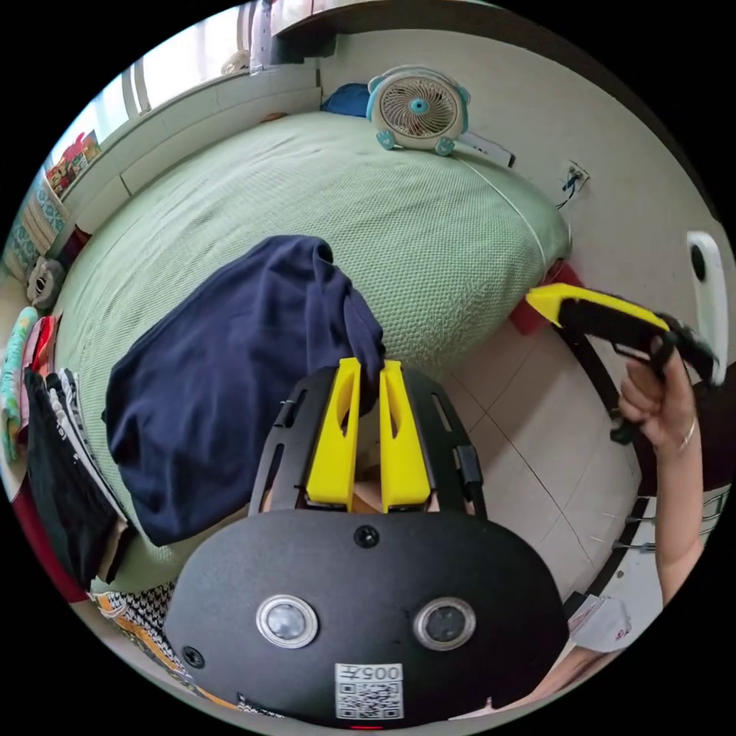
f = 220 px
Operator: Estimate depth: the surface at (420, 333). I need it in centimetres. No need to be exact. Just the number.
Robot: 31
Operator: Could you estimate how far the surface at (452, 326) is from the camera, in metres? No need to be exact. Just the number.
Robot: 0.33
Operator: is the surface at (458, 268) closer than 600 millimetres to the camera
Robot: yes
